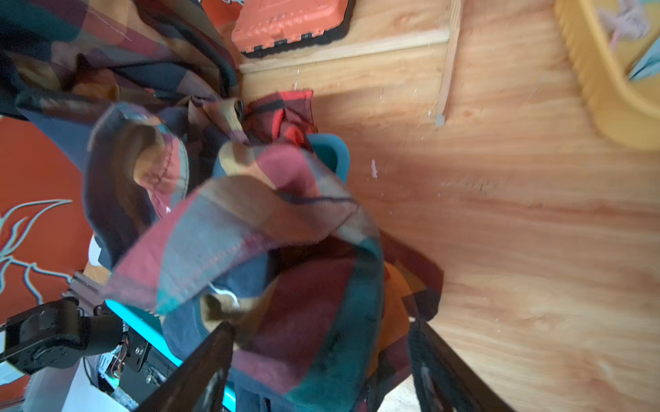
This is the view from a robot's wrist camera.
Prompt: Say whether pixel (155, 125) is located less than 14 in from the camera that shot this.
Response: yes

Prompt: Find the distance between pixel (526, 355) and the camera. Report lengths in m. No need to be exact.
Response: about 0.21 m

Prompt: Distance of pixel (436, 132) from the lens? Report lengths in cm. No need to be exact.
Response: about 31 cm

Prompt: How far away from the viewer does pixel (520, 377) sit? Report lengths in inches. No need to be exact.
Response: about 8 in

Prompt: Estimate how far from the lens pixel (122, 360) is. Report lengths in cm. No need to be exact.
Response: about 43 cm

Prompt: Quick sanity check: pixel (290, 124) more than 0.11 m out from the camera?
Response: yes

